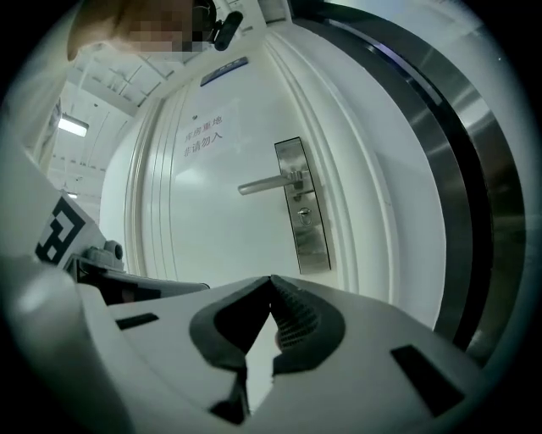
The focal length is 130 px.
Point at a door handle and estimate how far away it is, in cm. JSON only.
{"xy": [294, 178], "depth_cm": 23.5}
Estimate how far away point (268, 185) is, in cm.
24.4
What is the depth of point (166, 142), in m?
0.468
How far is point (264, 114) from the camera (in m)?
0.332
